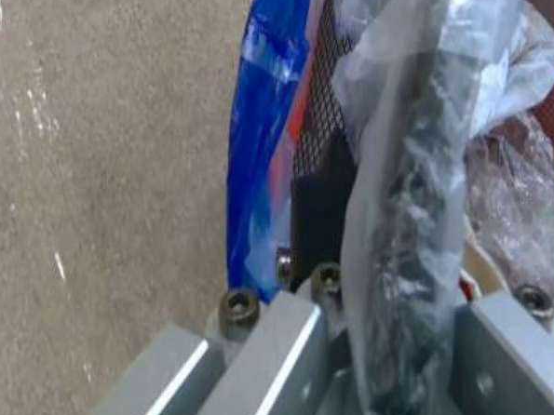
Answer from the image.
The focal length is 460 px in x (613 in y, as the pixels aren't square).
Let me know whether point [53, 190] is farther from the camera than 5 in. Return a boolean.
True

Estimate the distance between the camera and point [246, 368].
Approx. 3.1 in

Judging from the image, how far is point [6, 11] from point [246, 368]?
Approx. 12.8 in

Point [425, 351] — depth?
Approx. 3.3 in

How far back from the lens is point [5, 261]?
Approx. 12.6 in

What is the direct line distance between point [5, 261] and point [101, 317]?
Approx. 2.7 in

Would you say point [101, 317] lies more than 25 in from where the camera is? Return a boolean.
False

